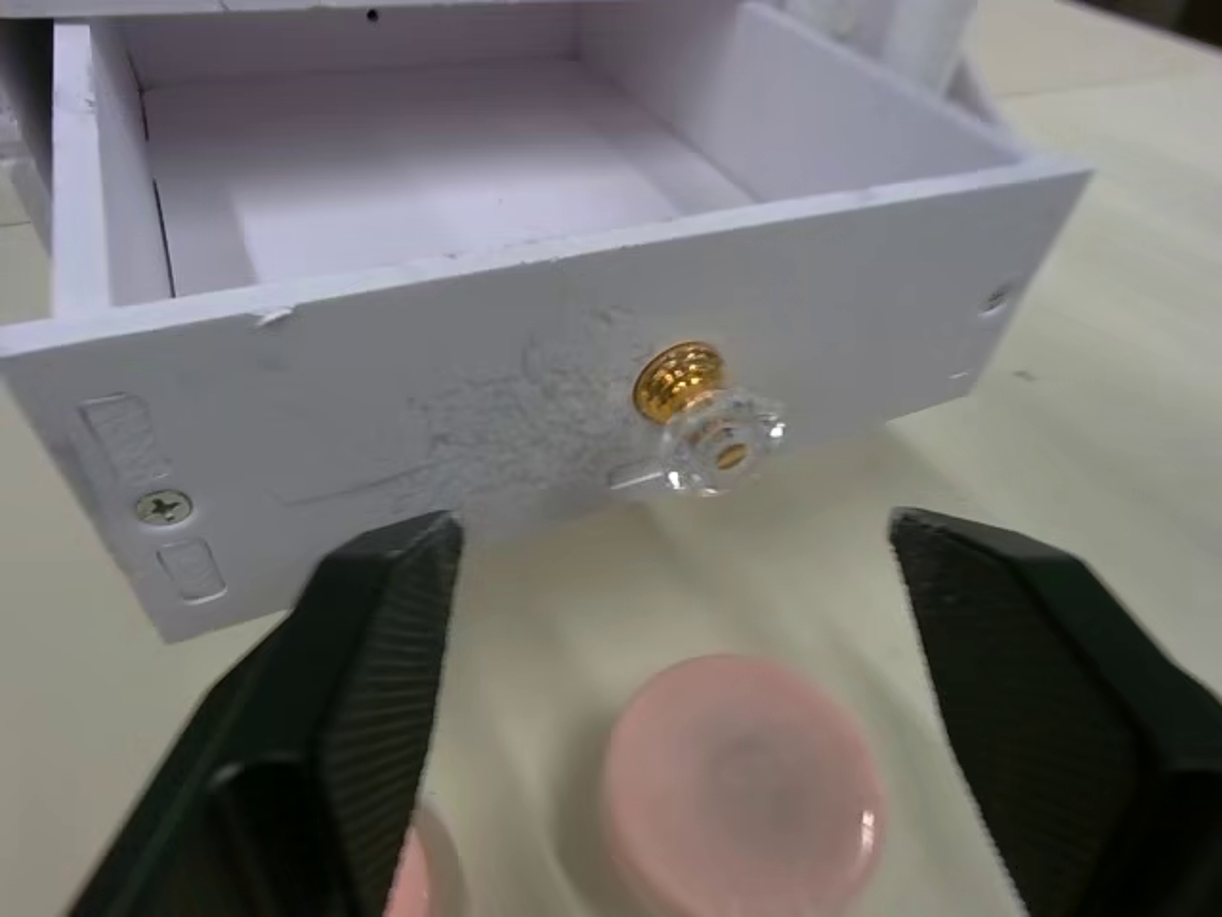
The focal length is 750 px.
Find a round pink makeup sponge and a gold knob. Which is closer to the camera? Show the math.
Round pink makeup sponge: at (739, 784), depth ~ 14.4 cm
Gold knob: at (684, 373), depth ~ 11.6 cm
Depths: 11.6 < 14.4
Answer: gold knob
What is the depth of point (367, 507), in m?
0.109
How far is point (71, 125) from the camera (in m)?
0.110
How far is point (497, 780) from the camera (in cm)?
15.1
